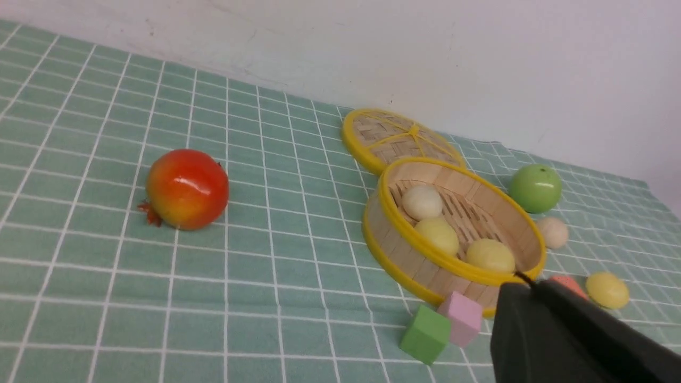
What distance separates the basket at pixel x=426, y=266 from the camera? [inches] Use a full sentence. The distance from the camera to the basket at pixel x=426, y=266 is 19.9 in.
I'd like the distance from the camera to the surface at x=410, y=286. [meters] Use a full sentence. Looking through the camera, the surface at x=410, y=286 is about 0.524 m away.
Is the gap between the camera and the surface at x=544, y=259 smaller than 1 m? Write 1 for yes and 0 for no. 1
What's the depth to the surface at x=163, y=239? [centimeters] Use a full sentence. Relative to the camera, the surface at x=163, y=239 sits at a depth of 46.1 cm.
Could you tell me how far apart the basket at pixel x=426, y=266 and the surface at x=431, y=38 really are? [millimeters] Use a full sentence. The vector from the basket at pixel x=426, y=266 to the surface at x=431, y=38 has a length of 439 mm.
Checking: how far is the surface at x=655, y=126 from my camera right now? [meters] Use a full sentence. The camera sees the surface at x=655, y=126 at a depth of 1.001 m.
